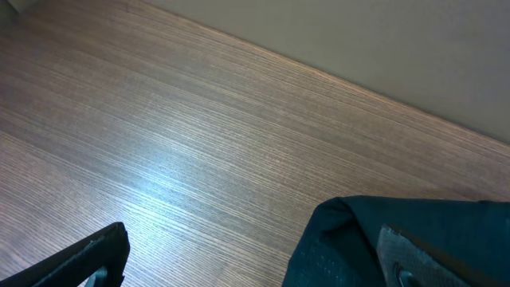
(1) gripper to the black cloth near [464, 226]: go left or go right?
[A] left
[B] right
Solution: [B]
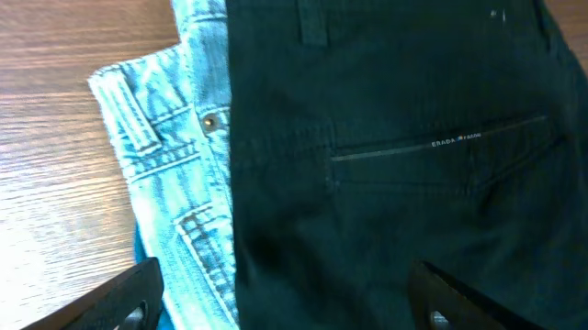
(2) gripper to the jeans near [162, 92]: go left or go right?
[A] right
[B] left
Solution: [B]
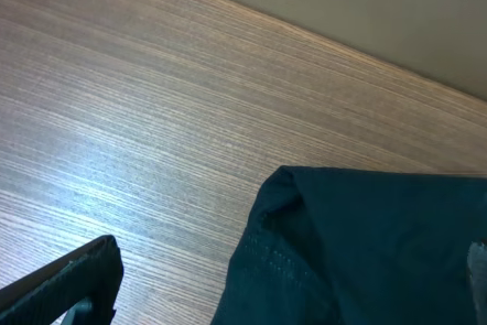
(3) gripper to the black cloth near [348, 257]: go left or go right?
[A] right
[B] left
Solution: [A]
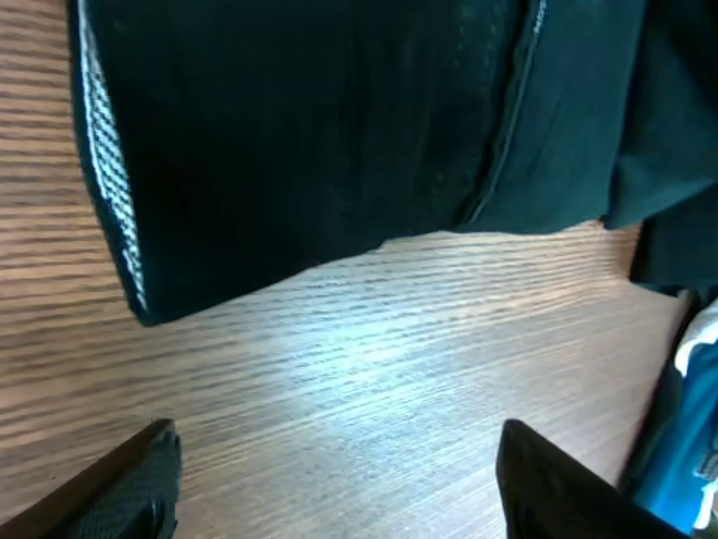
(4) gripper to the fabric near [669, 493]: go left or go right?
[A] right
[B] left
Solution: [A]
